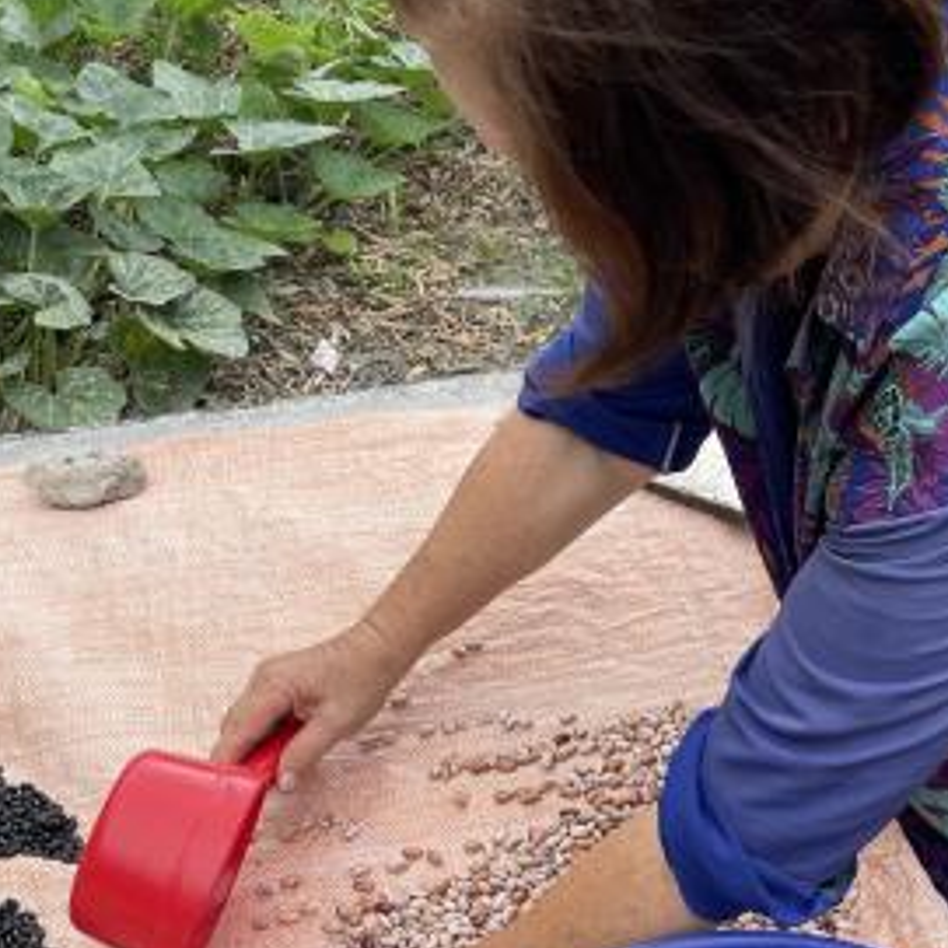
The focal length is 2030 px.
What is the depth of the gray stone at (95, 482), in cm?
264.1
